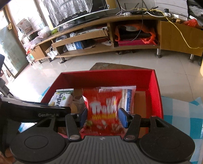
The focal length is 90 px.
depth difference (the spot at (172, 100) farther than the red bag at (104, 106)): 65 millimetres
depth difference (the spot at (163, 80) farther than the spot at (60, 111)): 439 millimetres
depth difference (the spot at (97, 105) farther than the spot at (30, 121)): 55 millimetres
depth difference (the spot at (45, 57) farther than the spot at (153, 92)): 1037 millimetres
